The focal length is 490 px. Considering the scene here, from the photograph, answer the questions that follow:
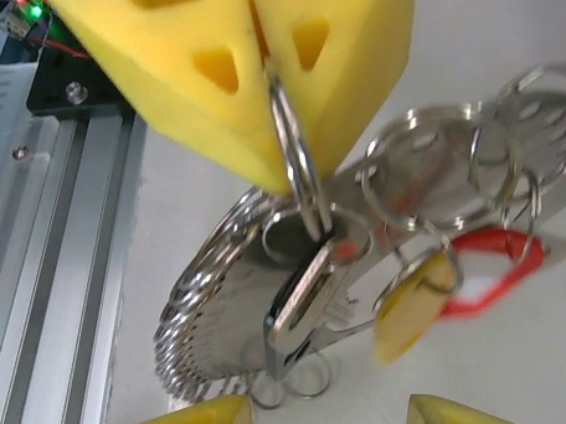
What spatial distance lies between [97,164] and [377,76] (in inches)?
10.44

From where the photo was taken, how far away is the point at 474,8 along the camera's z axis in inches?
12.91

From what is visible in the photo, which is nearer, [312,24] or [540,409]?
[312,24]

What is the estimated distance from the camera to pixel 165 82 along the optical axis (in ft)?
0.212

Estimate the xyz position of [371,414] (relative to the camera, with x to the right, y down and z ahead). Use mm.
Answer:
(39, 89, 206)

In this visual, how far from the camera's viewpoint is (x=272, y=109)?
62 millimetres

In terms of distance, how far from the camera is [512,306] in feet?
0.723

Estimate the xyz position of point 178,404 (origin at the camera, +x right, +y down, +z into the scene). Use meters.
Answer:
(-0.048, 0.088, 0.222)

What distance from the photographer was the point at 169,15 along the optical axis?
0.214ft

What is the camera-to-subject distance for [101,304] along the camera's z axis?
256 millimetres

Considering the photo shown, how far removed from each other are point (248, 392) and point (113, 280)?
3.79 inches

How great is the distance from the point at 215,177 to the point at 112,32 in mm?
220

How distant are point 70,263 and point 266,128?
24.0cm

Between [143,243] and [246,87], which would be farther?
[143,243]

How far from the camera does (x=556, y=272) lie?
0.740ft

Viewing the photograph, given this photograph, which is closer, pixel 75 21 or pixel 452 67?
pixel 75 21

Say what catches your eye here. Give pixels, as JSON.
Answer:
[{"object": "thin silver keyring", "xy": [291, 153]}, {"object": "yellow tag", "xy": [406, 308]}, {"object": "red tag", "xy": [493, 273]}, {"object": "keys", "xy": [298, 300]}]

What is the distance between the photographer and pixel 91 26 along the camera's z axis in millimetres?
66
